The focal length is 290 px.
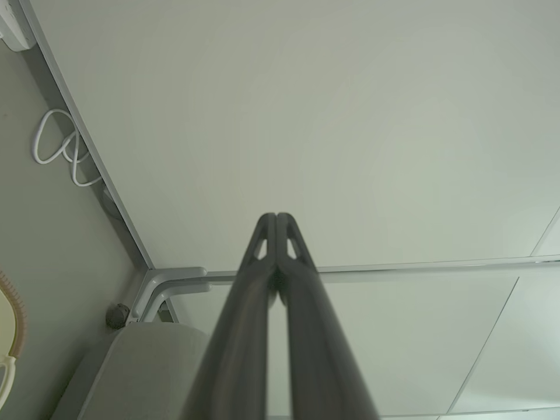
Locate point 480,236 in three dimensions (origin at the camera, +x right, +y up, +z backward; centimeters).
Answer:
(56.9, -7.5, -79.3)

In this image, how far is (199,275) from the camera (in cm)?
91.9

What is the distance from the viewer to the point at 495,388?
4.225ft

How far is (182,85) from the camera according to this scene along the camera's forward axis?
22.71 inches

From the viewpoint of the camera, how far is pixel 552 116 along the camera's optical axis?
0.584 m

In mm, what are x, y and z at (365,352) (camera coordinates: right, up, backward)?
(346, -573, -1155)

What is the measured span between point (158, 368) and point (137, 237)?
0.390 metres

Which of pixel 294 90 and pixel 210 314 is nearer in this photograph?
pixel 294 90

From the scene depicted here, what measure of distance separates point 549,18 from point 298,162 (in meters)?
0.550

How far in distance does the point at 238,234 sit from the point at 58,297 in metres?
0.439

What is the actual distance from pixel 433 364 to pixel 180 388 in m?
1.102

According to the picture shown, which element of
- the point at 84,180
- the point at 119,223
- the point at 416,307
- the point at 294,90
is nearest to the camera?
the point at 294,90

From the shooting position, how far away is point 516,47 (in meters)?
0.512

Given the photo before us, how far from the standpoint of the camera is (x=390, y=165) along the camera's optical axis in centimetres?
67.2

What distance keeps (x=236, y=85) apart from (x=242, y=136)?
11.1 cm

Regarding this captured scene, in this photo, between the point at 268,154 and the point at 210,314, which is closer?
the point at 268,154

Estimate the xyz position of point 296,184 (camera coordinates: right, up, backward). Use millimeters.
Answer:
(42, 64, -713)

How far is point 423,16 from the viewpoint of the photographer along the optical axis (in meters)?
0.491

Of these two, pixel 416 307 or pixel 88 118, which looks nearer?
pixel 88 118

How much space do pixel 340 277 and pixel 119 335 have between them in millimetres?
618

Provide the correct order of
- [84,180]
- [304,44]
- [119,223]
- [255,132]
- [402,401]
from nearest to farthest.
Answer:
[304,44] < [255,132] < [84,180] < [119,223] < [402,401]

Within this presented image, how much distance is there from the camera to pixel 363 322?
3.425 feet

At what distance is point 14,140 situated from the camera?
54.5 centimetres
